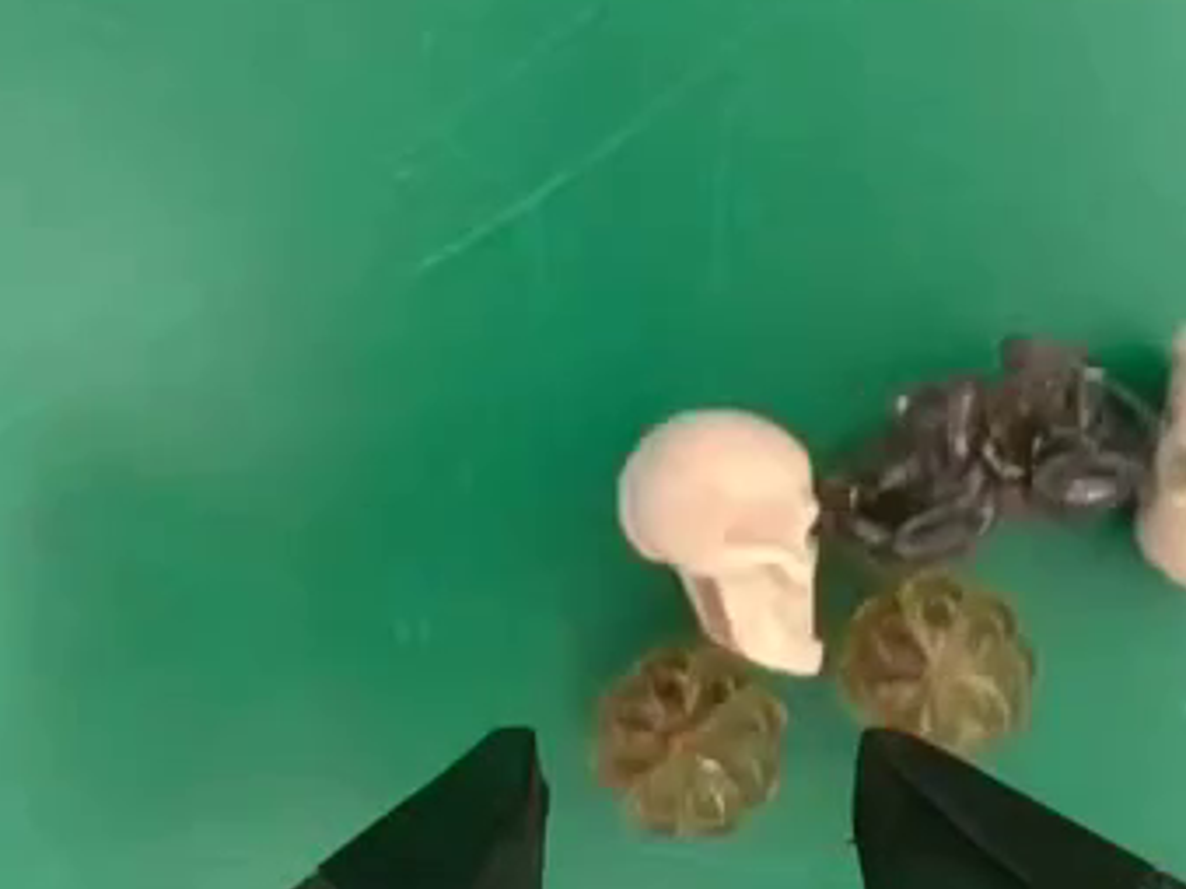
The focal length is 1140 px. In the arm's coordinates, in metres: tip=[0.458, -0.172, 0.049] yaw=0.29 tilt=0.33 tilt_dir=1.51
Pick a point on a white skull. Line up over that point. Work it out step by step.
White skull: pixel (718, 491)
Going straight down, the gripper lands at: (679, 766)
Gap right in the picture ~ 0.003 m
Gap up in the picture ~ 0.028 m
Picture right, in the arm's axes = (cos(yaw), sin(yaw)) = (cos(0.29), sin(0.29)) = (0.958, 0.286)
Picture up, in the arm's axes = (-sin(yaw), cos(yaw)) = (-0.286, 0.958)
Move = gap right * picture right + gap up * picture up = 0.003 * (0.958, 0.286) + 0.028 * (-0.286, 0.958) = (-0.005, 0.028) m
Goal = tip + move = (0.458, -0.172) + (-0.005, 0.028) = (0.453, -0.144) m
Length of the move = sqrt((-0.005)**2 + 0.028**2) = 0.028 m
Lined up before moving (within 0.02 m)? 0.028 >= 0.02, so no
